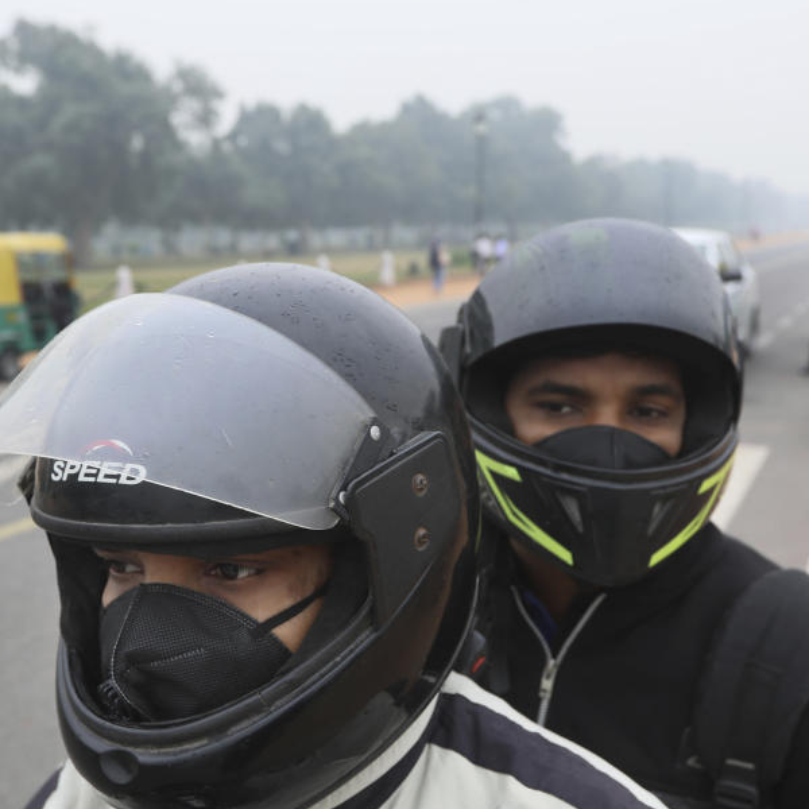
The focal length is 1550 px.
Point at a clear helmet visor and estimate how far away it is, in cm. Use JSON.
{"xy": [174, 411], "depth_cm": 77.9}
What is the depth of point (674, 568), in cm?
100.6
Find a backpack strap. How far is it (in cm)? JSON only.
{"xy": [766, 682], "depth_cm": 90.7}
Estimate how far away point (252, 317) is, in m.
0.832
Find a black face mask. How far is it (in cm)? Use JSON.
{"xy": [184, 651], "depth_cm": 76.7}
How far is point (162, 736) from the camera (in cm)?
76.2
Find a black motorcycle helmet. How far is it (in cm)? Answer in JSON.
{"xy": [250, 479], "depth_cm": 77.3}
